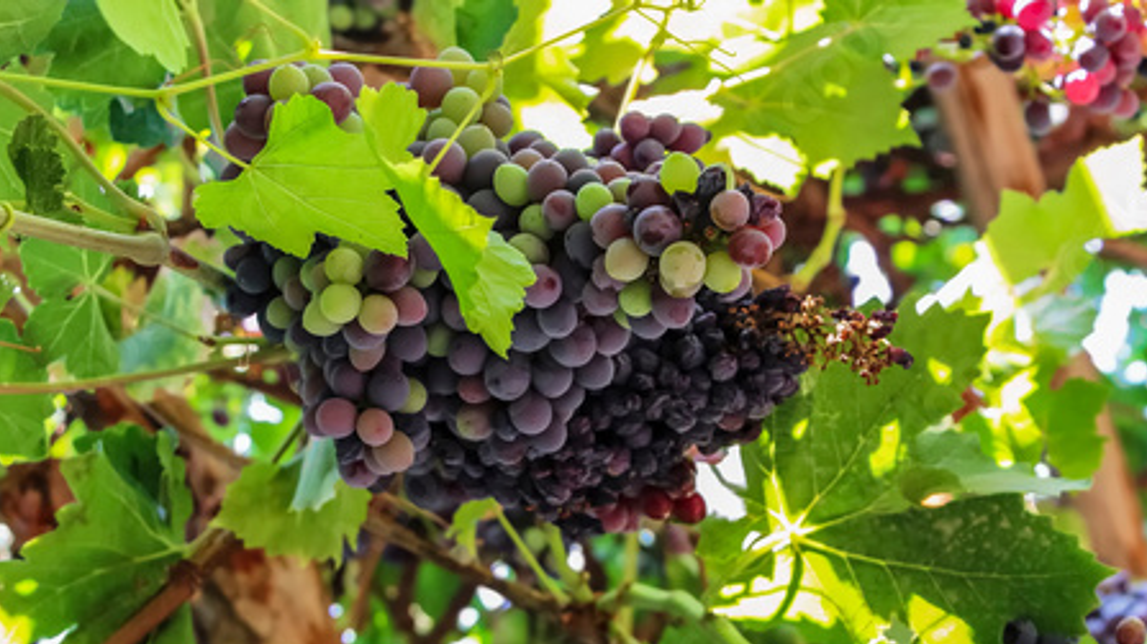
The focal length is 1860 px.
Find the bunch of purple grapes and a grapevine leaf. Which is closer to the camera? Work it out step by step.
Bunch of purple grapes: pixel (581, 327), depth ≈ 61.2 cm
Grapevine leaf: pixel (953, 581), depth ≈ 70.8 cm
Depths: 61.2 < 70.8
Closer: bunch of purple grapes
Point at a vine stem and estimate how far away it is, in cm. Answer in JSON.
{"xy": [106, 381], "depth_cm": 71.2}
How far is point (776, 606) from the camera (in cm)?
74.5
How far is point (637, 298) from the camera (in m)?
0.599
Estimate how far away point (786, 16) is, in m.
0.749
